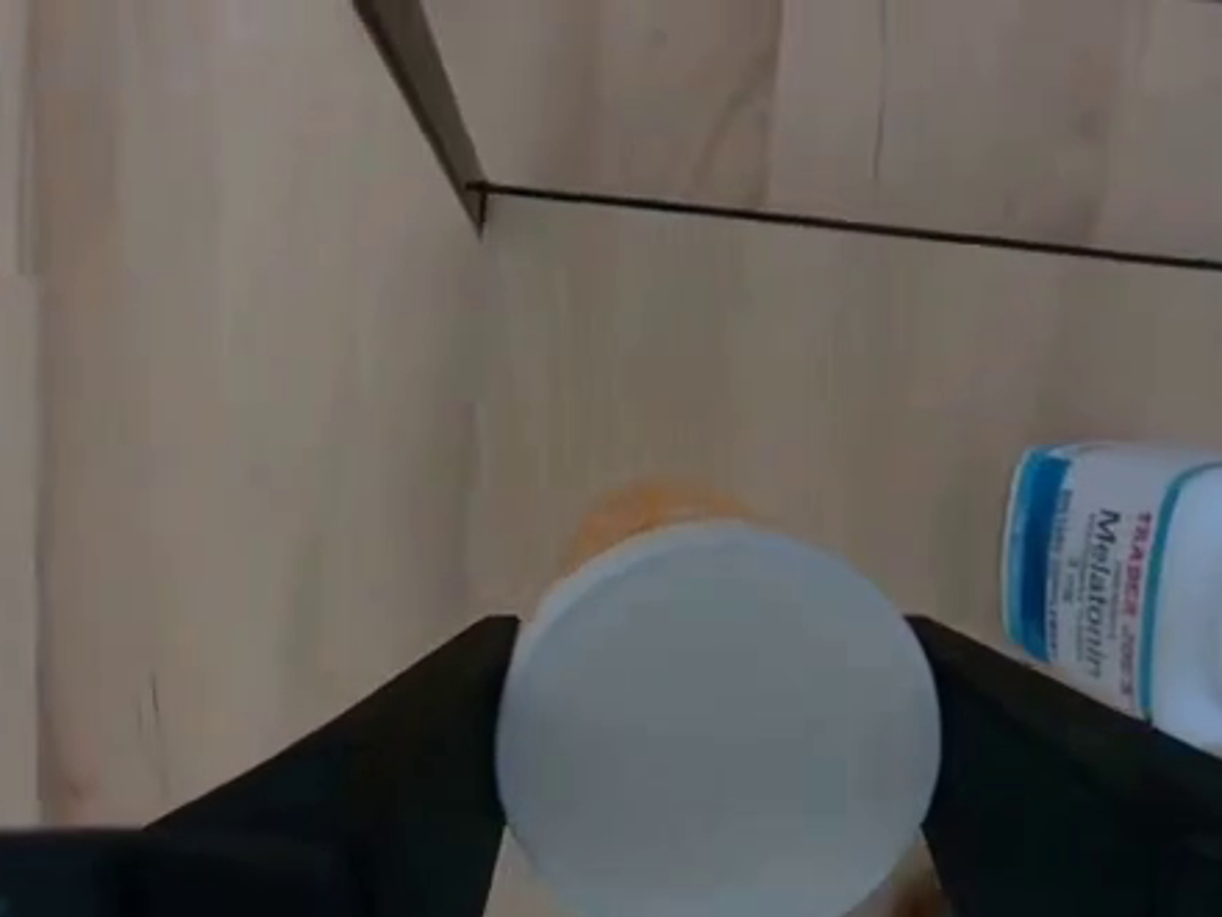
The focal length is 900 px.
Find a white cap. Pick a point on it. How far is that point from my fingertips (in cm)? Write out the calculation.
Where the fingertips would meet: at (714, 666), depth ≈ 11.0 cm
White cap: at (720, 723), depth ≈ 8.7 cm
Ahead = object depth - fingertip depth = 8.7 - 11.0 = -2.3 cm
Right of the fingertips ≈ -0.1 cm
Down from the fingertips ≈ 0.2 cm
Distance = √(ahead² + right² + down²) = √((-2.3)² + (-0.1)² + 0.2²) = 2.3 cm
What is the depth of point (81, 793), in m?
0.249
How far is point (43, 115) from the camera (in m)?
0.222
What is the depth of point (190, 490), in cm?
23.9
